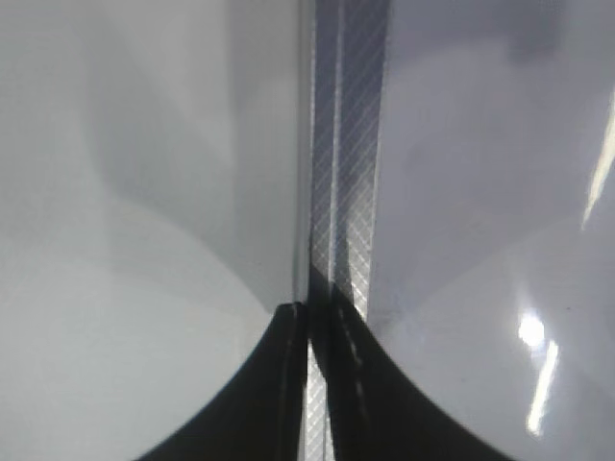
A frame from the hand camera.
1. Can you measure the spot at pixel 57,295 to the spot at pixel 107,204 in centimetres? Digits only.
2.7
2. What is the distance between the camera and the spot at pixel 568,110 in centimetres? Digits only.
10.7
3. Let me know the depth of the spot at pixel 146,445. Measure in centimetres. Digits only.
13.7
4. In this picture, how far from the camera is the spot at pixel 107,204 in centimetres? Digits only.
10.7
